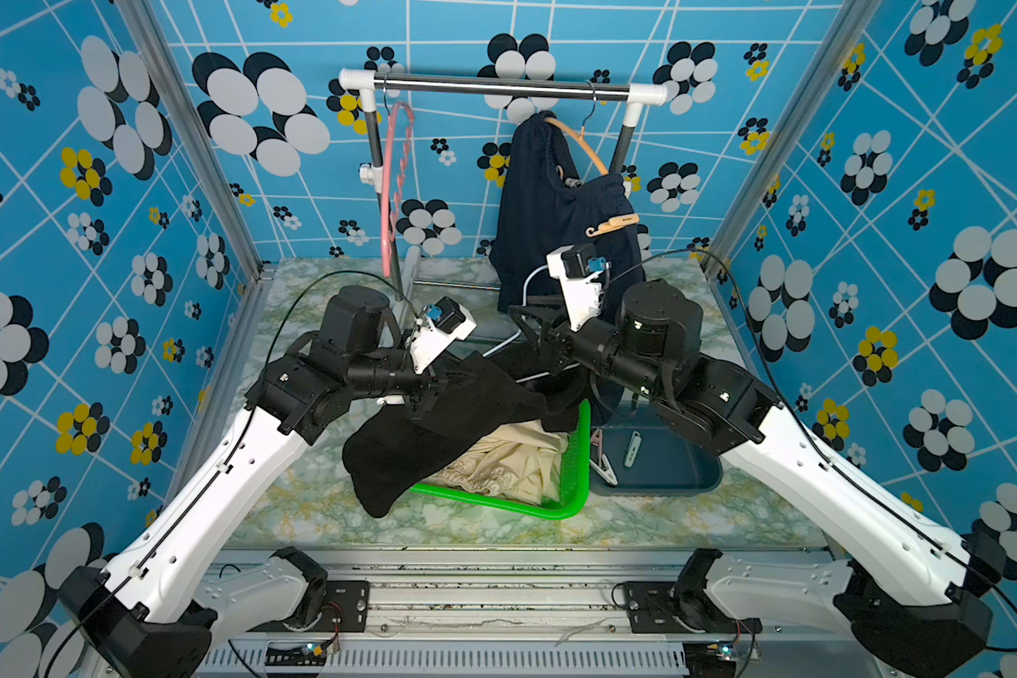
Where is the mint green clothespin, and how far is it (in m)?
(633, 449), 0.890 m
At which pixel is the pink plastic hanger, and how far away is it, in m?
(386, 242), 0.709 m
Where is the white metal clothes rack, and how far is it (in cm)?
(403, 259), 119.1 cm
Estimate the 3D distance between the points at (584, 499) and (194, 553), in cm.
57.8
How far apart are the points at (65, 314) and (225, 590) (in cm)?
45.2
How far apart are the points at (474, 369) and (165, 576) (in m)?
0.39
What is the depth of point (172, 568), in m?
0.39
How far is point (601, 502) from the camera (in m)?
0.86
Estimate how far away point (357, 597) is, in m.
0.76
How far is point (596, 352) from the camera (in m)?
0.52
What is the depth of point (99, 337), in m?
0.74
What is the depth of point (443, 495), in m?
0.77
